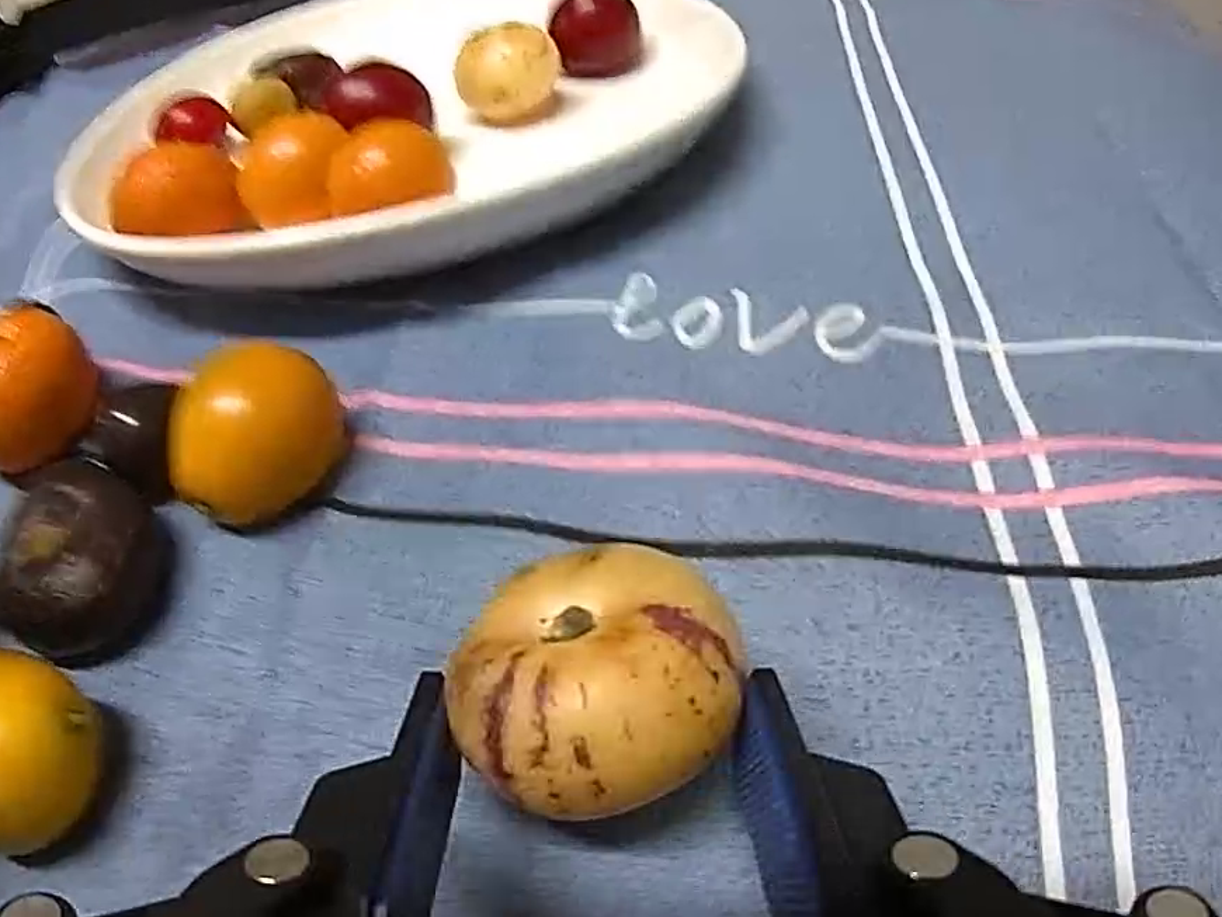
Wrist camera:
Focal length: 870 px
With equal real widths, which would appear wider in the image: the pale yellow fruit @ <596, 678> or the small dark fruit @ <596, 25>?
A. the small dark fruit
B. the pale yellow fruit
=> B. the pale yellow fruit
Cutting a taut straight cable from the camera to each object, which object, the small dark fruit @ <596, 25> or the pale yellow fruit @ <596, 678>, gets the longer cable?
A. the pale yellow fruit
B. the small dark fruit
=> B. the small dark fruit
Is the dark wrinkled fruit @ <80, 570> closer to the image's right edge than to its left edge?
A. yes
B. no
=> B. no
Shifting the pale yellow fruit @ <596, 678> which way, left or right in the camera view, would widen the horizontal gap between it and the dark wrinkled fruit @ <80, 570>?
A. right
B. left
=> A. right
